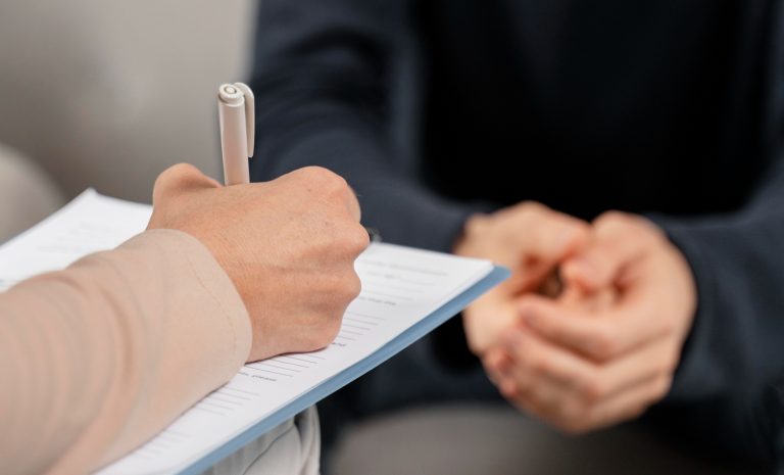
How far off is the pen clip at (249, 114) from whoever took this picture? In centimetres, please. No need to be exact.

Approximately 66 cm

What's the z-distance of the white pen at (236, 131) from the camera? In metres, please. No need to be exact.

Approximately 0.65 m

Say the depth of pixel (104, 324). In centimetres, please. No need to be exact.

Approximately 60 cm

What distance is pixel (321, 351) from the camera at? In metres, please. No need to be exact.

Approximately 0.66 m

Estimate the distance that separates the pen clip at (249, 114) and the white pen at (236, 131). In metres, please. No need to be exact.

Approximately 0.01 m

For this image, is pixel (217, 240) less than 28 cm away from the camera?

No

